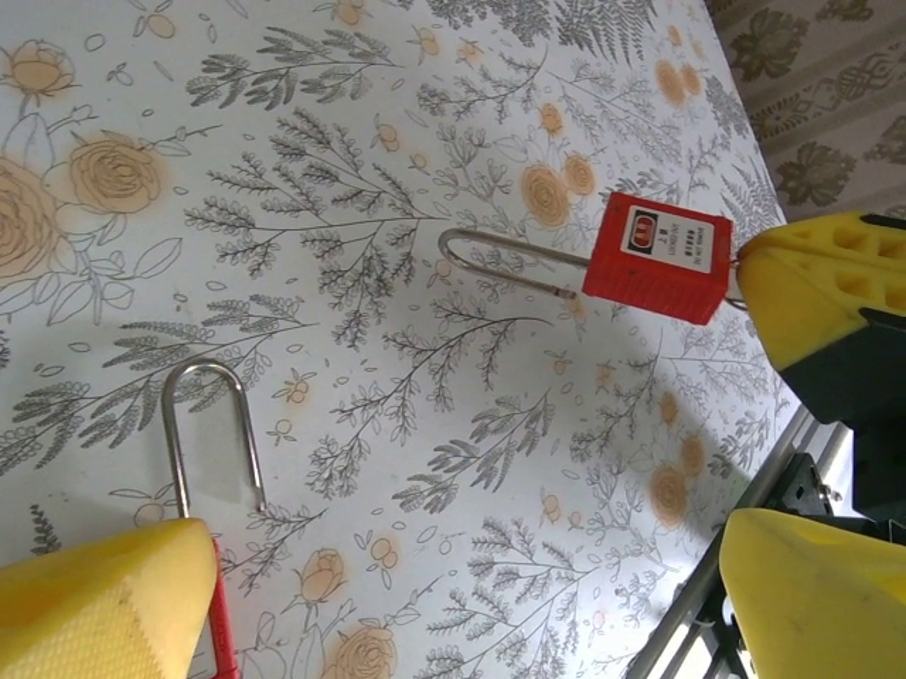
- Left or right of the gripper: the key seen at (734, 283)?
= right
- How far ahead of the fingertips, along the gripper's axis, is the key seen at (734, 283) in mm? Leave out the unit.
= 115
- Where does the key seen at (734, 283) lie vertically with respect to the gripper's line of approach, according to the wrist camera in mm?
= 5 up
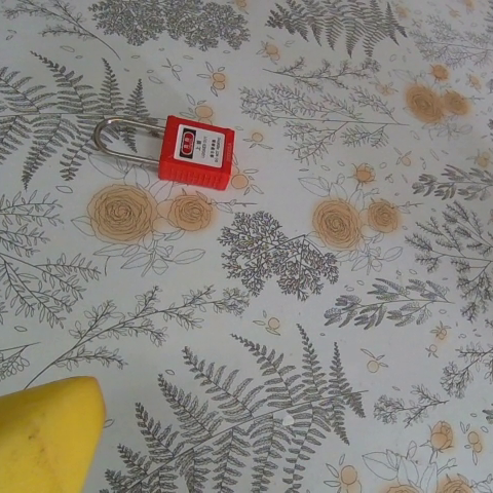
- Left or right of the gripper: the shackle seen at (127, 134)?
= left
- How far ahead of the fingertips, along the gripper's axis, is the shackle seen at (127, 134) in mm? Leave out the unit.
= 204
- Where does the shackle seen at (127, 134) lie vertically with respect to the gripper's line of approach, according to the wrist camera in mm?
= 23 up
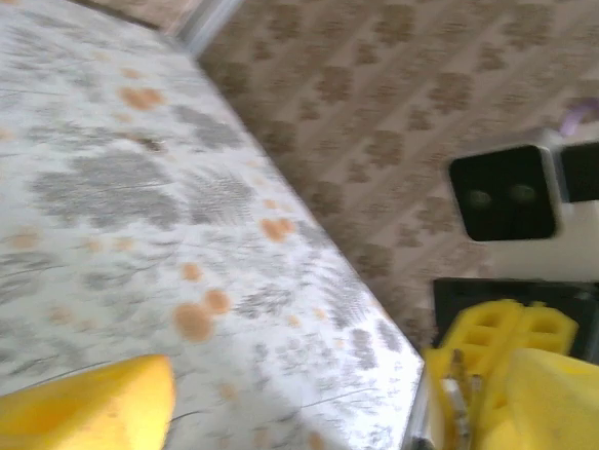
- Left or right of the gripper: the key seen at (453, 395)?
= right
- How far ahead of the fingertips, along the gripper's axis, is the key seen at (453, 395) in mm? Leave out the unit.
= 13
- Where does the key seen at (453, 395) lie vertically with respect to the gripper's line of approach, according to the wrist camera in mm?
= 23 down
